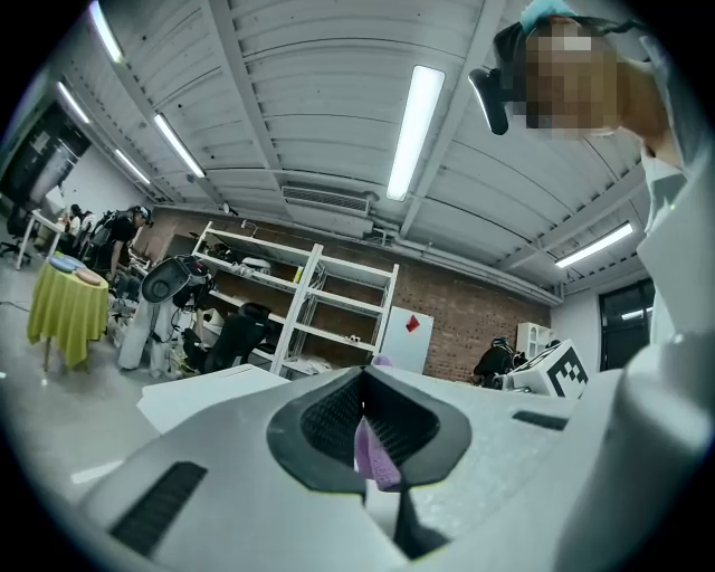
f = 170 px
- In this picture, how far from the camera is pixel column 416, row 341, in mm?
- 1818 millimetres from the camera.
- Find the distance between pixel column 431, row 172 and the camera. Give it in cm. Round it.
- I'd estimate 146 centimetres.
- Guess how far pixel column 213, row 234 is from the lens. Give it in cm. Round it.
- It's 216 centimetres away.
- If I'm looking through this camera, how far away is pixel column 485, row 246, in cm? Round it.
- Roughly 243 centimetres from the viewpoint.
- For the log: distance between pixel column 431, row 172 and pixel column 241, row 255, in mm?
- It's about 3156 millimetres.
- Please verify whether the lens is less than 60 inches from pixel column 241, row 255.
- No
